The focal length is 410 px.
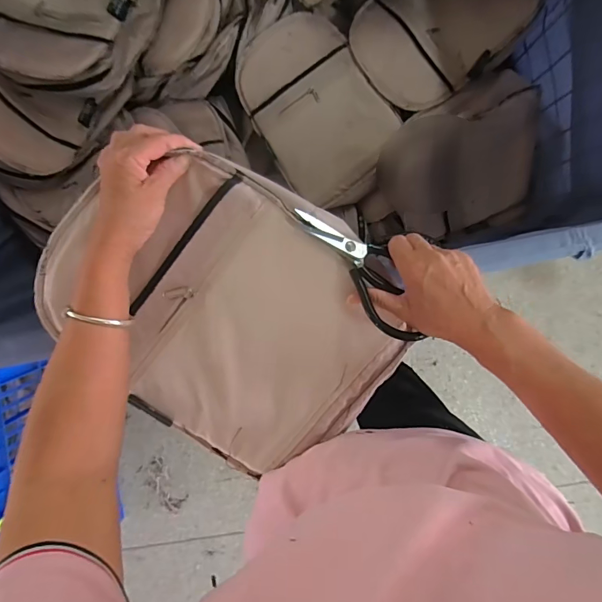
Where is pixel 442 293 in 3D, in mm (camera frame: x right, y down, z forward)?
(132, -7, 385)

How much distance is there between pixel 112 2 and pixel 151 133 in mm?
563

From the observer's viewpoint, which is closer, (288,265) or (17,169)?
(288,265)

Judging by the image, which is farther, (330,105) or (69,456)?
(330,105)

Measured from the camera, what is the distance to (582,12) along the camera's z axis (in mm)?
722

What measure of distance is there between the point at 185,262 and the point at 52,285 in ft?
0.47

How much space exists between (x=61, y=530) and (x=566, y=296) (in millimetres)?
1283

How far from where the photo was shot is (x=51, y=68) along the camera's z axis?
0.76 metres

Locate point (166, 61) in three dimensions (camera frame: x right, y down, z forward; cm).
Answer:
(-28.1, -49.9, 85.1)

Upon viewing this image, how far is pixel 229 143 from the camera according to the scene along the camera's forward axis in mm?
921

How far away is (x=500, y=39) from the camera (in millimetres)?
840

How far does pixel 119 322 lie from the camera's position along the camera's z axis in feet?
1.26

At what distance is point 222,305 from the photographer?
45.7 cm

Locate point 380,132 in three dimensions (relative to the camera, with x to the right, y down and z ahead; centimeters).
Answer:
(17.6, -37.4, 91.2)

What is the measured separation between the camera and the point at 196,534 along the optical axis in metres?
1.29

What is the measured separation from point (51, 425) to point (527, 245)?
1.695 ft

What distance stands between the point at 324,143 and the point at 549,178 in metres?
0.50

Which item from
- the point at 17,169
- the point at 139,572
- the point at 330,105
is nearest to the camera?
the point at 17,169

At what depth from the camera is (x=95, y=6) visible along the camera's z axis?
77.5 cm

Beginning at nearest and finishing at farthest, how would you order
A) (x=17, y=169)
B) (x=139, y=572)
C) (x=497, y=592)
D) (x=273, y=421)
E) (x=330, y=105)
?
(x=497, y=592) → (x=273, y=421) → (x=17, y=169) → (x=330, y=105) → (x=139, y=572)

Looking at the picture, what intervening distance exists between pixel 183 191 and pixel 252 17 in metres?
0.63

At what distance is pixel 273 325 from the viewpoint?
0.46 metres

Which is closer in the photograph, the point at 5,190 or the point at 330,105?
the point at 5,190
